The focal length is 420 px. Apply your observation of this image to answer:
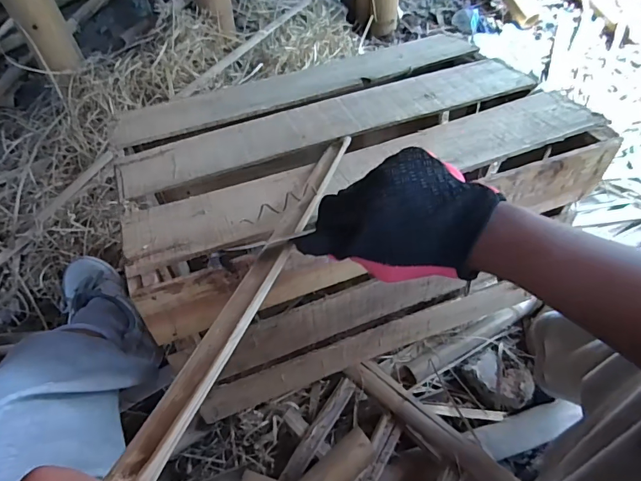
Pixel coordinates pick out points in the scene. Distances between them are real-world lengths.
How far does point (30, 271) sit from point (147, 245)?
24.21 inches

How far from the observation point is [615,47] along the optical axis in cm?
136.2

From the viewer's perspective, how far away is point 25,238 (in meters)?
0.879

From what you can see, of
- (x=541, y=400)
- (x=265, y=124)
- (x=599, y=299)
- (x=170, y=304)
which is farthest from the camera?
(x=541, y=400)

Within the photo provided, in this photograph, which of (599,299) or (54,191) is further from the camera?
(54,191)

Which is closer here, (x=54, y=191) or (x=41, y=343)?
(x=41, y=343)

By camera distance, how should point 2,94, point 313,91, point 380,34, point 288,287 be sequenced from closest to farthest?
point 288,287
point 313,91
point 2,94
point 380,34

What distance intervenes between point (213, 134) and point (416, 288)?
1.178ft

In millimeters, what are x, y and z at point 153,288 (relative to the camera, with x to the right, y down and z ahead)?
(-165, 47, 407)

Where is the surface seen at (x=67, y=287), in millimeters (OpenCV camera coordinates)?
(-487, 90, 785)

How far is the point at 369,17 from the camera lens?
1309 mm

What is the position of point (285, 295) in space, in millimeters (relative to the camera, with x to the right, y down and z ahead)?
(-41, 63, 484)

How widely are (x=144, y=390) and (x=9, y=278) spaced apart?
0.411m

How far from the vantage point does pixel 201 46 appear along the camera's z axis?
3.567 feet

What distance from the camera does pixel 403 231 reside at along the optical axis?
30.4cm

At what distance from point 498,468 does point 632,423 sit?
32.1 cm

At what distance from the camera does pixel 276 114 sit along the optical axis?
23.37 inches

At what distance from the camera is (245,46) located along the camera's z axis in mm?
1141

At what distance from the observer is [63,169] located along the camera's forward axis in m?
0.964

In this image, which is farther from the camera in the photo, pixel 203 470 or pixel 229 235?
pixel 203 470

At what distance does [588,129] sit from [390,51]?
325 millimetres

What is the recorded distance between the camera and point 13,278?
2.786 ft

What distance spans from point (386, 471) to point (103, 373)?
434 mm
